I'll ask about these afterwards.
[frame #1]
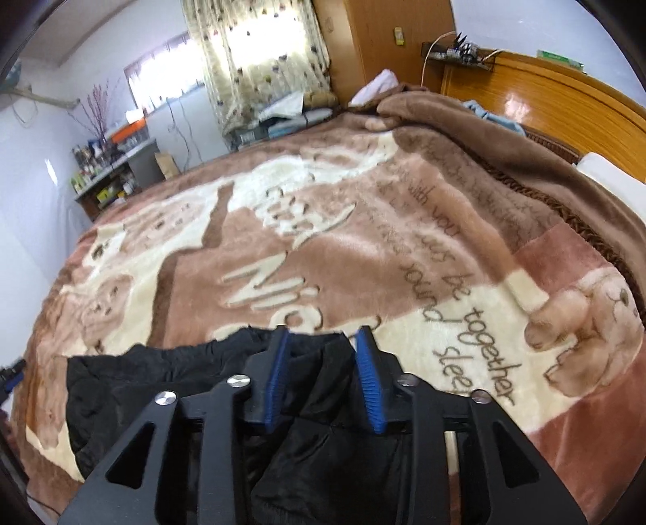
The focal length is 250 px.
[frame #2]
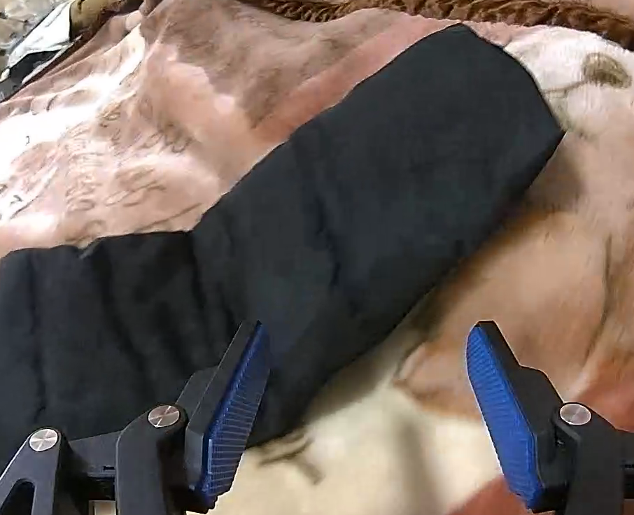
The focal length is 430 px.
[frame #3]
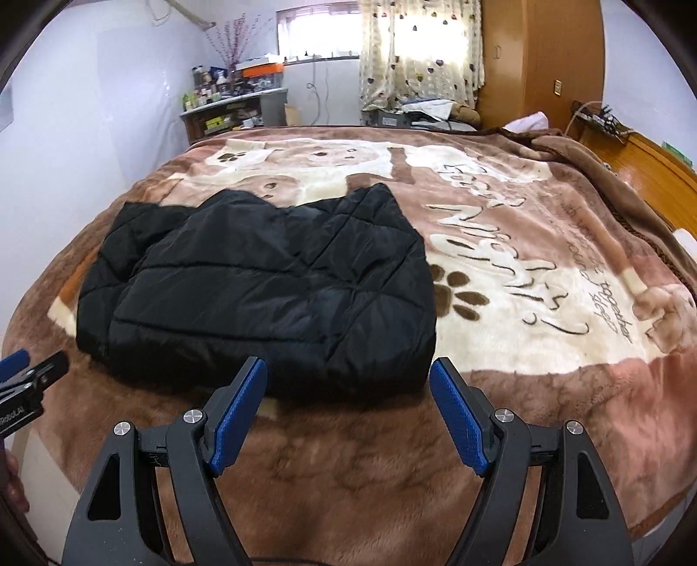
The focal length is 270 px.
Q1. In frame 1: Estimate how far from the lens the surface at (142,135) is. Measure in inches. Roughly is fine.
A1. 52 in.

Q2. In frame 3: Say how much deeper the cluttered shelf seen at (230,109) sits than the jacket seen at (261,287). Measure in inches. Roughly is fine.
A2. 50 in.

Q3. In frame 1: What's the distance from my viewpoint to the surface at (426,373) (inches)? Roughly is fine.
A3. 10 in.

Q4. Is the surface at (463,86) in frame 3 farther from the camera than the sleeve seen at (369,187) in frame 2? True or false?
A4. True.

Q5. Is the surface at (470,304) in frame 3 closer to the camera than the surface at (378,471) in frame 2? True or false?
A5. False.

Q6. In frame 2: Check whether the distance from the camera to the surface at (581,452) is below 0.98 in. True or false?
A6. False.

